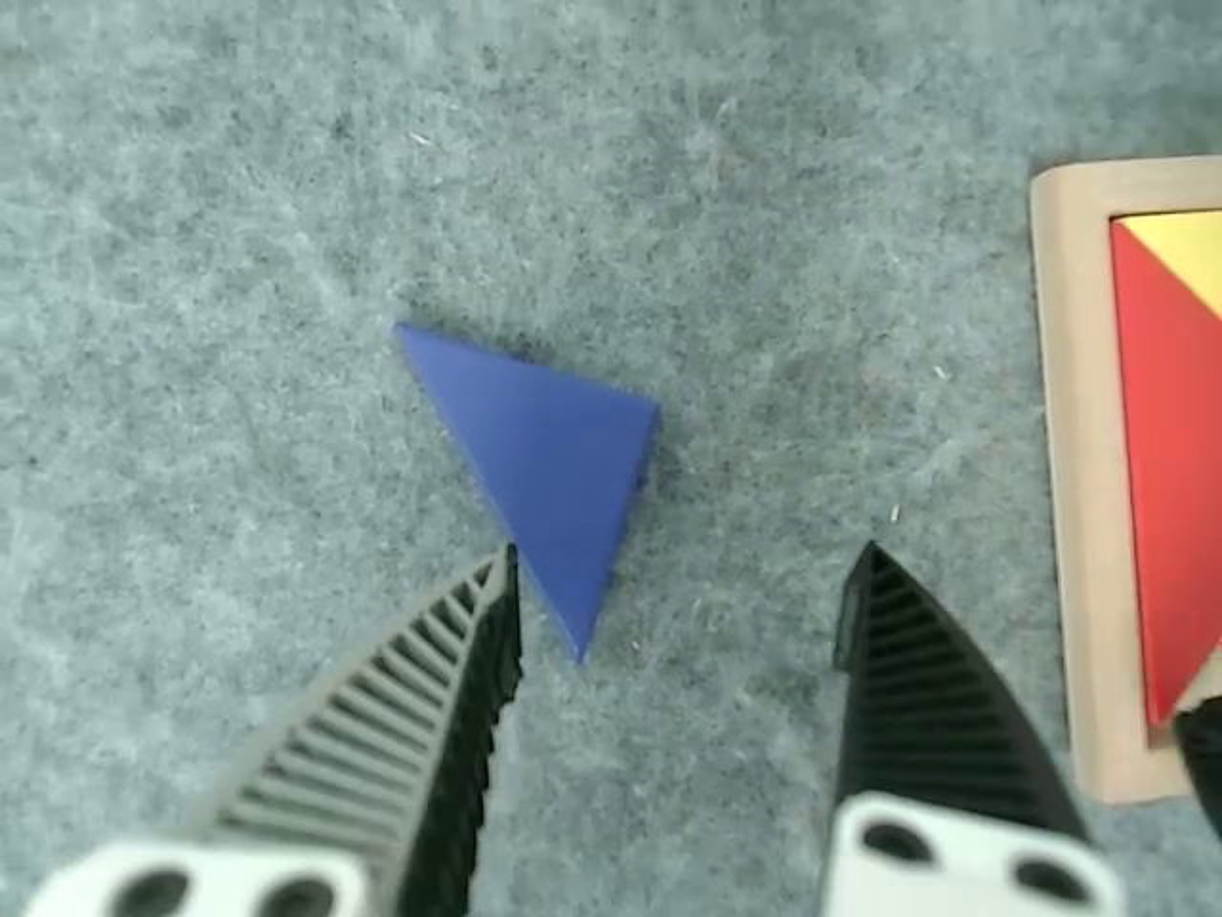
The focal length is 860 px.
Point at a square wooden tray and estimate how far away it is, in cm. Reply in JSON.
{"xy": [1070, 480], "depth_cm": 16.6}
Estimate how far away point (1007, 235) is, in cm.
17.0
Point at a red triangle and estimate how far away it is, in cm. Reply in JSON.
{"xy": [1169, 440], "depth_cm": 16.4}
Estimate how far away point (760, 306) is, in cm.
16.4
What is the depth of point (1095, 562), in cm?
16.4
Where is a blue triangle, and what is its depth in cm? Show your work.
Position in the image: (545, 461)
Opposite edges: (486, 494), (653, 401)
Span in the image = sqrt((653 - 486)^2 + (494 - 401)^2) = 191 px
True span ≈ 3.3 cm
Distance from the camera = focal length * true span / span in the image = 860 * 3.3 / 191 = 14.9 cm
